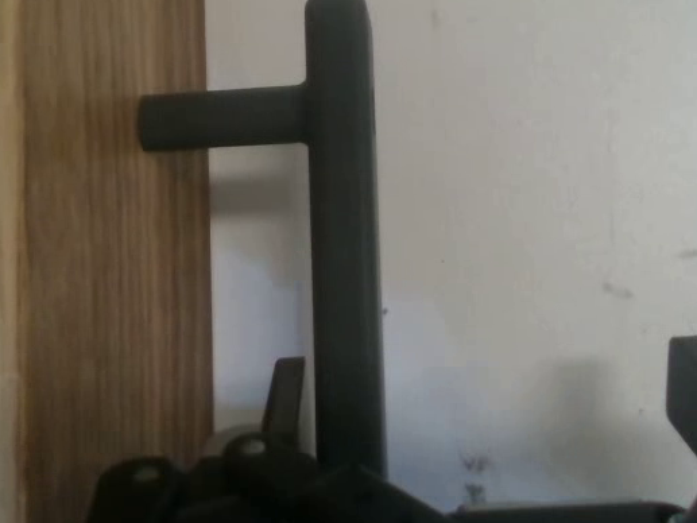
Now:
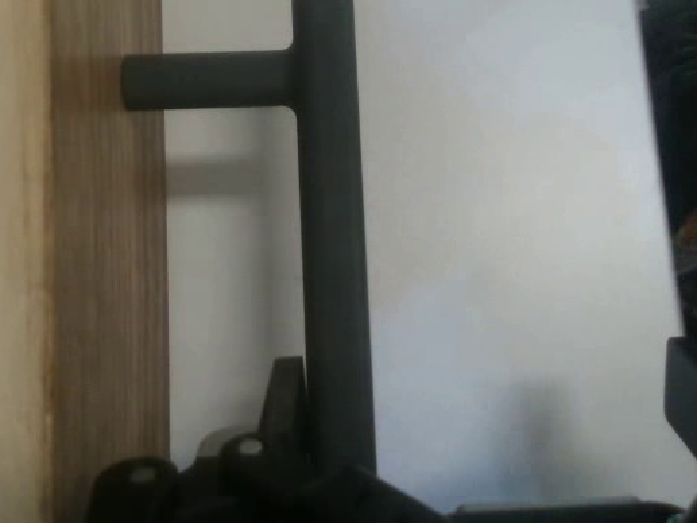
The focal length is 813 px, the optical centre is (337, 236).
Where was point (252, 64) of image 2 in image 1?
moved
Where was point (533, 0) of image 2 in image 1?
out of view
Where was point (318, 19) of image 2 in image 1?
moved
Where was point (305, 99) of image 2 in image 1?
moved
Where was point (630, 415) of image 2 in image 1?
out of view
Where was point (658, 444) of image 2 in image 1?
out of view
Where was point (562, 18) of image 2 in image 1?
out of view
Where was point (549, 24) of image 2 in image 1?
out of view
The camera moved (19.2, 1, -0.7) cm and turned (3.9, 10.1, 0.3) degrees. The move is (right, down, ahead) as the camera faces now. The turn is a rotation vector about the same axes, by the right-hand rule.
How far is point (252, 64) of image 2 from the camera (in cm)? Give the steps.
Same point in image 1: it moved, so can't triangulate
Estimated depth ≈ 17.3 cm
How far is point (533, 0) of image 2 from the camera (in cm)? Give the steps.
Same point in image 1: out of view, so can't triangulate
Estimated depth ≈ 27.0 cm
